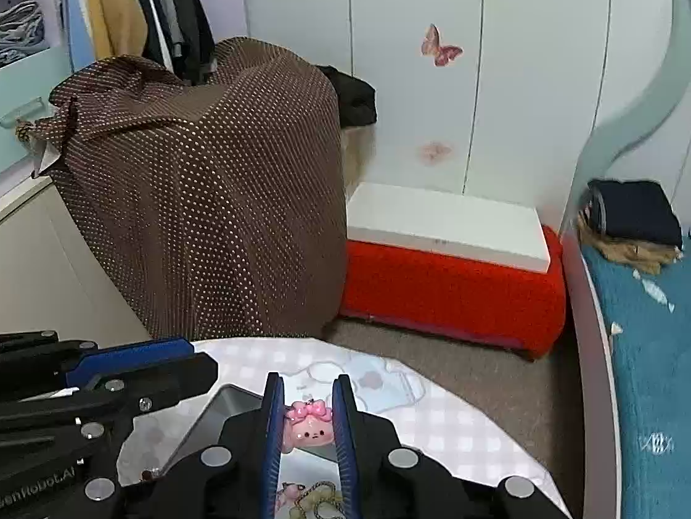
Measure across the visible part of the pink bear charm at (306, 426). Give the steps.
Actual size ~ 1.5 cm
Endpoints: (304, 401), (308, 446)
Apparent size = sqrt((308 - 304)**2 + (446 - 401)**2) = 45 px
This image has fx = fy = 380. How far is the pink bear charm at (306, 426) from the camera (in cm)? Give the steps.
Depth = focal length * actual size / apparent size = 380 * 1.5 / 45 = 12.7 cm
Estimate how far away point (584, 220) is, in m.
0.893
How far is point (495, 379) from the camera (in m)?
1.069
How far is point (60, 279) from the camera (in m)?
0.779
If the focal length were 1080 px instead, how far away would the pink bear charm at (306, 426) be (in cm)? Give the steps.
Depth = focal length * actual size / apparent size = 1080 * 1.5 / 45 = 36.0 cm
